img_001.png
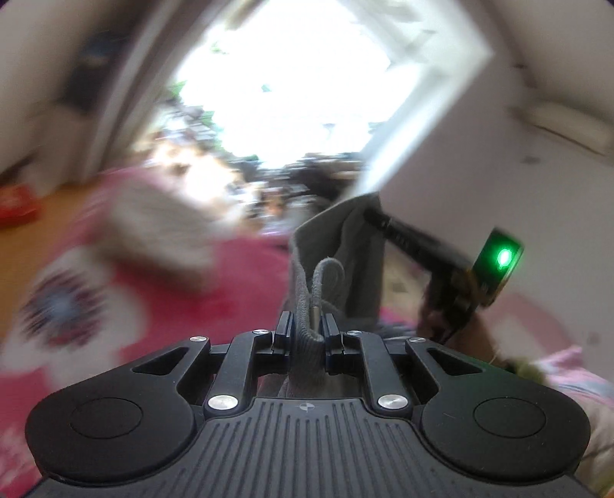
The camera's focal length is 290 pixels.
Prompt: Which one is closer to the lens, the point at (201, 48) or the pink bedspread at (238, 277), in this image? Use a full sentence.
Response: Of the point at (201, 48) and the pink bedspread at (238, 277), the one in front from the camera's view is the pink bedspread at (238, 277).

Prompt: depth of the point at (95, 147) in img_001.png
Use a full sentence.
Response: The depth of the point at (95, 147) in img_001.png is 1.05 metres.

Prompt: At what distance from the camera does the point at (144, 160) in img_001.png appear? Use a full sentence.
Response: Seen from the camera, the point at (144, 160) in img_001.png lies at a depth of 1.79 metres.

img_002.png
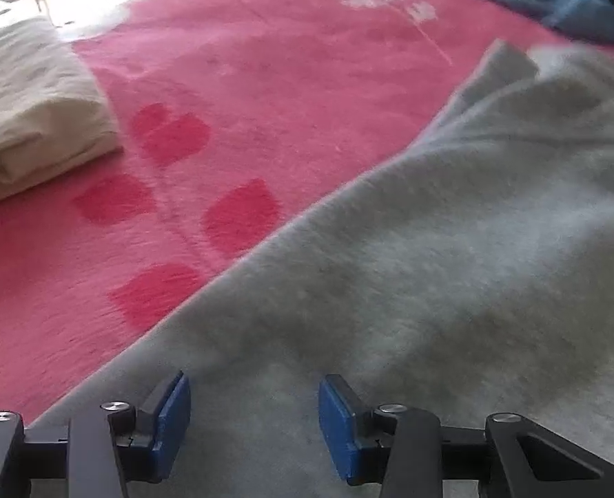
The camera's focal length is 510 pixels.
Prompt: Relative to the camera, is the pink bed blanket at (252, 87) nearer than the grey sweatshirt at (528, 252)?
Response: no

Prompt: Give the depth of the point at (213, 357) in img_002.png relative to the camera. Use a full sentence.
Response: The distance between the camera and the point at (213, 357) in img_002.png comes out to 0.17 metres.

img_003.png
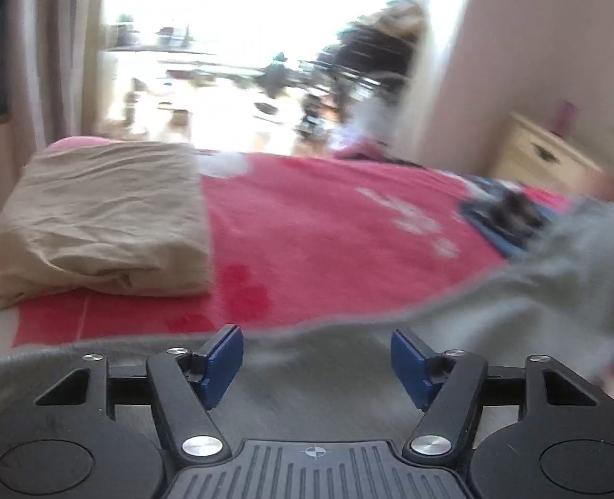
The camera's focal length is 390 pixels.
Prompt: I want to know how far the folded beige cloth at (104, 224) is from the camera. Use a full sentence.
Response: From the lens, the folded beige cloth at (104, 224) is about 0.34 metres away.

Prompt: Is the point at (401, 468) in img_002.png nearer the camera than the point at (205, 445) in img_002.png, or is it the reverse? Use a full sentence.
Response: For the point at (401, 468) in img_002.png versus the point at (205, 445) in img_002.png, closer to the camera is the point at (401, 468) in img_002.png.

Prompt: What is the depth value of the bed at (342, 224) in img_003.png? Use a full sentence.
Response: Measured from the camera, the bed at (342, 224) in img_003.png is 0.50 metres away.

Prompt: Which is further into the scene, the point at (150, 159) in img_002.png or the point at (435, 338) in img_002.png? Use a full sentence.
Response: Between the point at (150, 159) in img_002.png and the point at (435, 338) in img_002.png, the object deeper in the scene is the point at (150, 159) in img_002.png.

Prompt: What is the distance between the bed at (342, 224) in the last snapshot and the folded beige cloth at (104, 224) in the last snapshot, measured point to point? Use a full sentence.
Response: The bed at (342, 224) in the last snapshot and the folded beige cloth at (104, 224) in the last snapshot sit about 0.29 metres from each other.

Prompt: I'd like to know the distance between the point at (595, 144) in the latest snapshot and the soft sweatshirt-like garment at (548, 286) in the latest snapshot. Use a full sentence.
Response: A straight line from the point at (595, 144) in the latest snapshot to the soft sweatshirt-like garment at (548, 286) in the latest snapshot would be 1.50 metres long.

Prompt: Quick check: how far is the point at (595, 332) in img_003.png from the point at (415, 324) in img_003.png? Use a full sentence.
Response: Going straight from the point at (595, 332) in img_003.png to the point at (415, 324) in img_003.png covers 0.28 metres.

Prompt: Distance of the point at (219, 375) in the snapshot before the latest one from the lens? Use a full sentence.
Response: The z-distance from the camera to the point at (219, 375) in the snapshot before the latest one is 0.17 metres.

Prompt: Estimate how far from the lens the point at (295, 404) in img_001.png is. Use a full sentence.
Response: As far as I can tell, the point at (295, 404) in img_001.png is 0.06 metres from the camera.

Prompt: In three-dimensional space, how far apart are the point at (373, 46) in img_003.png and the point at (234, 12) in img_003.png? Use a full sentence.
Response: The distance from the point at (373, 46) in img_003.png to the point at (234, 12) in img_003.png is 0.89 metres.

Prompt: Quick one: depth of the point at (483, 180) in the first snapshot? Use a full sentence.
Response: The estimated depth of the point at (483, 180) in the first snapshot from the camera is 1.98 metres.

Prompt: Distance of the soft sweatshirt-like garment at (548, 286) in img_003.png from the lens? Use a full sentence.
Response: The range from the camera to the soft sweatshirt-like garment at (548, 286) in img_003.png is 0.46 metres.

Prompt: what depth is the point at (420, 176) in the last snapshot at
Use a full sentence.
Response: The point at (420, 176) in the last snapshot sits 0.69 metres from the camera.

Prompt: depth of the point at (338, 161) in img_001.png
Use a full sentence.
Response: The distance between the lens and the point at (338, 161) in img_001.png is 2.16 metres.

